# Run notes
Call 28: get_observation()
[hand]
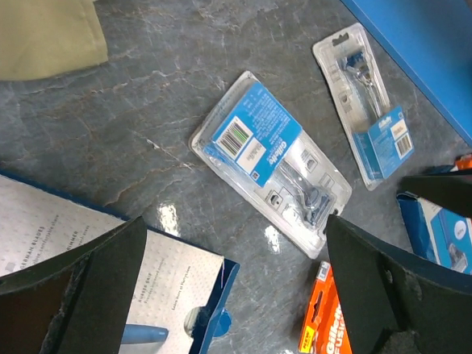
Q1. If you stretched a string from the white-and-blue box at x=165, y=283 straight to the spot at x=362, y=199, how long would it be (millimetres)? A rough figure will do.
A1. About 278 mm.

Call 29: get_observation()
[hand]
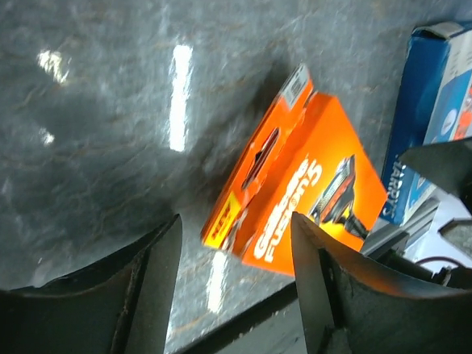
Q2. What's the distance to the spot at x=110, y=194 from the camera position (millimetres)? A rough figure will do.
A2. About 123 mm.

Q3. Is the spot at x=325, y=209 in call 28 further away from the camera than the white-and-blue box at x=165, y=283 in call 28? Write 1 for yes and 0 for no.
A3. 1

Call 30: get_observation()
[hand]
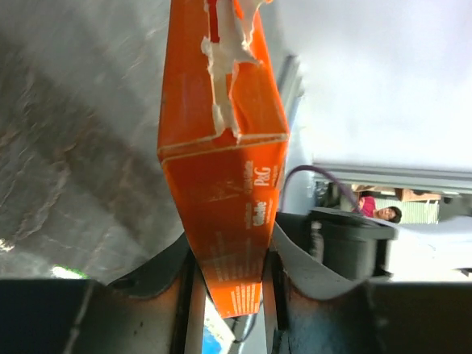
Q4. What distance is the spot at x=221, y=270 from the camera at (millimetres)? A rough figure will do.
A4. About 105 mm.

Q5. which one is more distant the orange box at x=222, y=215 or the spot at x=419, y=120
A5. The spot at x=419, y=120.

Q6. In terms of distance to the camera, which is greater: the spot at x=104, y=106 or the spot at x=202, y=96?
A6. The spot at x=104, y=106.

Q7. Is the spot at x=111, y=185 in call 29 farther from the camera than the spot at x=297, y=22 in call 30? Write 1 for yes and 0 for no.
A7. 0

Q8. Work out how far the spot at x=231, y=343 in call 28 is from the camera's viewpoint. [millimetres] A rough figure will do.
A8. About 302 mm.

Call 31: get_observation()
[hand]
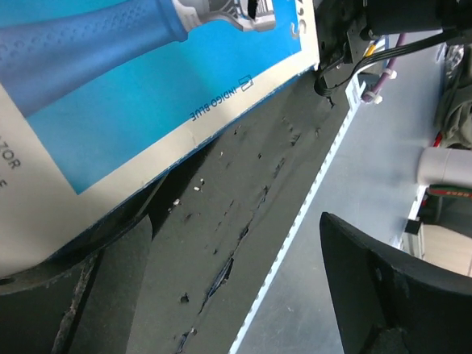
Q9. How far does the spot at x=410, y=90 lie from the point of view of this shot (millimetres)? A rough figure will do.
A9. About 455 mm.

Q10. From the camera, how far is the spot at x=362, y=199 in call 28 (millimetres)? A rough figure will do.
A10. About 404 mm.

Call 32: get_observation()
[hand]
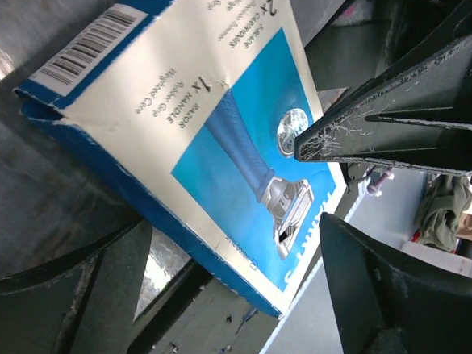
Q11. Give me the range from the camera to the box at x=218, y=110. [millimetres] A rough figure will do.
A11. About 129 mm.

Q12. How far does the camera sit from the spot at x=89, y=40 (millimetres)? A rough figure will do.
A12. About 102 mm.

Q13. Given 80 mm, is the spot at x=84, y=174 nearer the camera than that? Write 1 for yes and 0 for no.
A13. 0

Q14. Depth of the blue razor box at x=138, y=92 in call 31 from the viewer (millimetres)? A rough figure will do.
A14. About 105 mm.

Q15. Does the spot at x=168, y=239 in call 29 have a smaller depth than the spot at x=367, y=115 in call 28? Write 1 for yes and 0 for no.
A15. 1

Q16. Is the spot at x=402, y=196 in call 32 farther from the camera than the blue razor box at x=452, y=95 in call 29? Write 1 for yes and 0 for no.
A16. 1

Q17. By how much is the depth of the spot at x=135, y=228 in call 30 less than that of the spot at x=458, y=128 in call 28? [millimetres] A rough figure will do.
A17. 320 mm.

